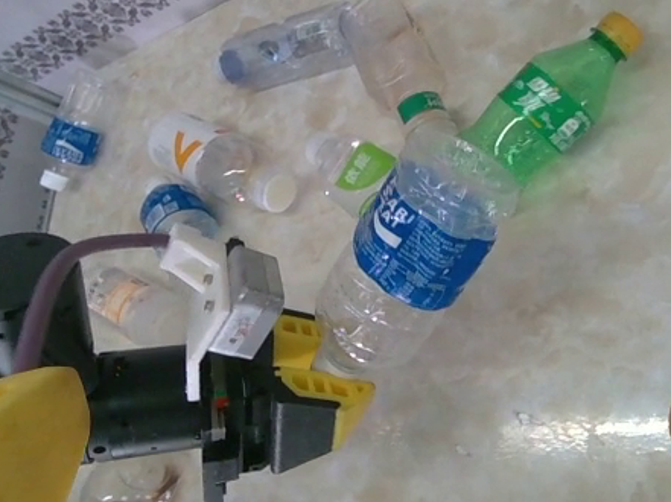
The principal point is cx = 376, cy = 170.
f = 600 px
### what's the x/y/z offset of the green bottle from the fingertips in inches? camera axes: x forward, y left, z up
(11.5, -4.5, 3.1)

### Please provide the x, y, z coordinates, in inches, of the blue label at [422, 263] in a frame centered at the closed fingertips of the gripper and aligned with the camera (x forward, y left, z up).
(7.6, -0.8, -0.4)

